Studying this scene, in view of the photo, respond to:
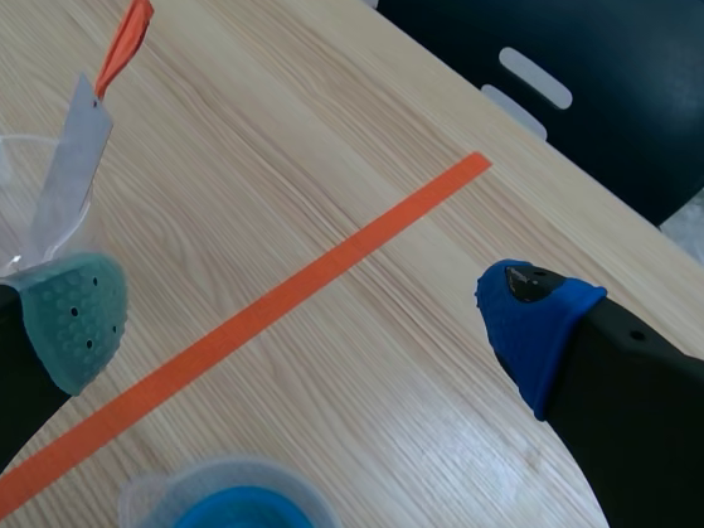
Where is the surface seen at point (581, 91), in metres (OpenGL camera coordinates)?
(0.259, 0.195, -0.553)

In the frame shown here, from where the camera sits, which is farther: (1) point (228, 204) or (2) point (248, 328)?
(1) point (228, 204)

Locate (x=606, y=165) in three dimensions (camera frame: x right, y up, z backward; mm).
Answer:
(283, 109, -546)

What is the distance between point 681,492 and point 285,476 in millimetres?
188

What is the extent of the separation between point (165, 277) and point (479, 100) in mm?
327

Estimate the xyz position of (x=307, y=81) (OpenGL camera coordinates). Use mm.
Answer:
(-41, 168, -452)

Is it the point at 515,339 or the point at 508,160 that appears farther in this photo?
the point at 508,160

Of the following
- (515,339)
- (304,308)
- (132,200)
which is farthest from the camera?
(132,200)

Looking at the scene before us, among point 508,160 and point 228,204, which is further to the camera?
point 508,160

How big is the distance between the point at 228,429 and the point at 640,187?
1.560 feet

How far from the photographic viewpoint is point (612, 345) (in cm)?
8.0

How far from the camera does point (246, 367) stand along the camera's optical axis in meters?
0.314

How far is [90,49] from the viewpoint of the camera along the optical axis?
0.437 metres

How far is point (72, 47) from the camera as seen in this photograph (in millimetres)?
436

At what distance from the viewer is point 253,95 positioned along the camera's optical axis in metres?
0.435

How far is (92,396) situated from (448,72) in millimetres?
415

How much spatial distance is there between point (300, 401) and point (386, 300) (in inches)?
3.64

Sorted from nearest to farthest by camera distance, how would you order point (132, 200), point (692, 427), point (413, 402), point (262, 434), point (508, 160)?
point (692, 427), point (262, 434), point (413, 402), point (132, 200), point (508, 160)

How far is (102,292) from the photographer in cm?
10.5

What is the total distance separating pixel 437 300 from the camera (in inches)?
13.99

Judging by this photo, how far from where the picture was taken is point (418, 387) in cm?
32.1

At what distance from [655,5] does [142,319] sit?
0.557 meters

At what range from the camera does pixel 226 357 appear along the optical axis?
12.42 inches
